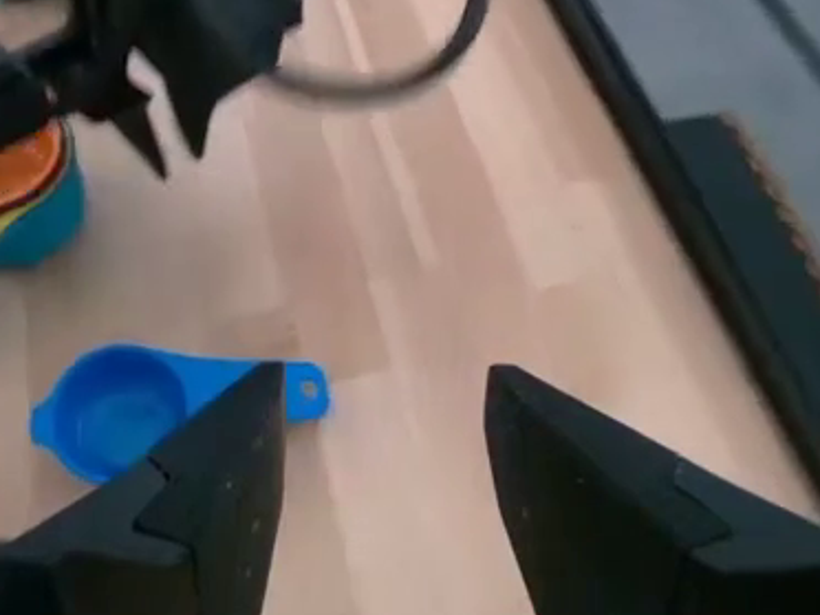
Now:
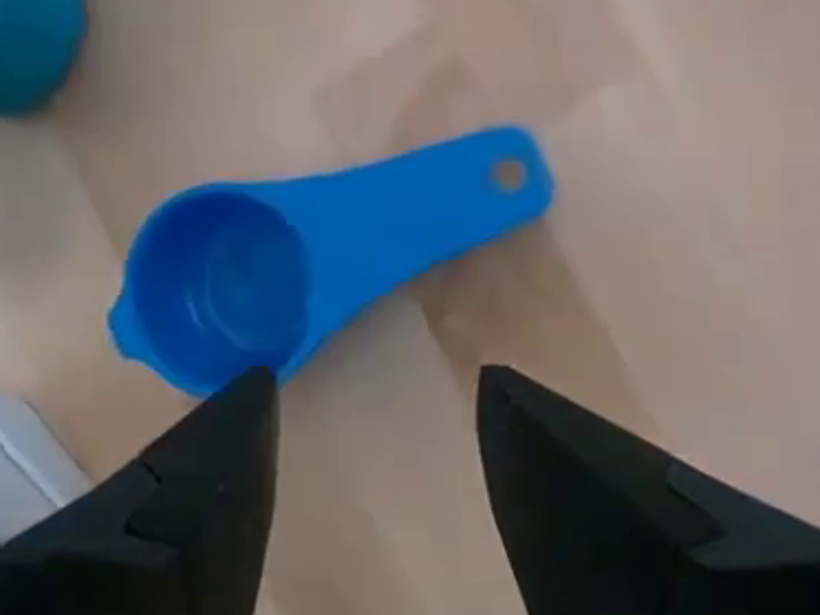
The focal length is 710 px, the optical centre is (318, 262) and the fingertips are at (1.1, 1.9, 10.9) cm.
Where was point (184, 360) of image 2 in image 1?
[77, 456]
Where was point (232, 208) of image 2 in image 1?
[139, 368]
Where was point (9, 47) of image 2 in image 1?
[28, 235]
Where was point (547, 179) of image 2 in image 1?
[327, 400]
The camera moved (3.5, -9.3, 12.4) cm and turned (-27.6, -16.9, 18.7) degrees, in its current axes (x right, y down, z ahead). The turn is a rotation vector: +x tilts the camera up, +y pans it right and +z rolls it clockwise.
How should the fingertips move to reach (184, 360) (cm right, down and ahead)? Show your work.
In image 1: (77, 456)
Lens distortion: small
Without the rotation = (77, 456) rotated by (27.6, 16.9, -18.7) degrees = (313, 139)
Shift in y = 139 - 360 = -221 px
Pixels from centre = 139 - 262 = -123 px
Depth = (focal length * move down - pixels from centre * move ahead) / shift = (710 * (-9.3) - (-123) * 12.4) / (-221) = (-6603 - (-1525.2)) / (-221) = -5077.8 / (-221) = 23.0 cm
Right of the camera = (x - centre x) * depth / focal length = (184 - 318) * 23.0 / 710 = -4.3 cm
Down from the camera = (y - centre y) * depth / focal length = (360 - 262) * 23.0 / 710 = 3.2 cm
Offset = (right, down, depth) - fingertips = (-4.3, 3.2, 23.0) - (1.1, 1.9, 10.9) = (-5.4, 1.3, 12.1) cm
Would closing now pinch that exact spot? no
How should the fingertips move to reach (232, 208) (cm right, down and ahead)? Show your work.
In image 1: (139, 368)
Lens distortion: small
Without the rotation = (139, 368) rotated by (27.6, 16.9, -18.7) degrees = (336, 40)
Shift in y = 40 - 208 = -168 px
Pixels from centre = 40 - 262 = -222 px
Depth = (focal length * move down - pixels from centre * move ahead) / shift = (710 * (-9.3) - (-222) * 12.4) / (-168) = (-6603 - (-2752.8)) / (-168) = -3850.2 / (-168) = 22.9 cm
Right of the camera = (x - centre x) * depth / focal length = (232 - 318) * 22.9 / 710 = -2.8 cm
Down from the camera = (y - centre y) * depth / focal length = (208 - 262) * 22.9 / 710 = -1.7 cm
Offset = (right, down, depth) - fingertips = (-2.8, -1.7, 22.9) - (1.1, 1.9, 10.9) = (-3.9, -3.6, 12.0) cm
Would closing now pinch that exact spot? no
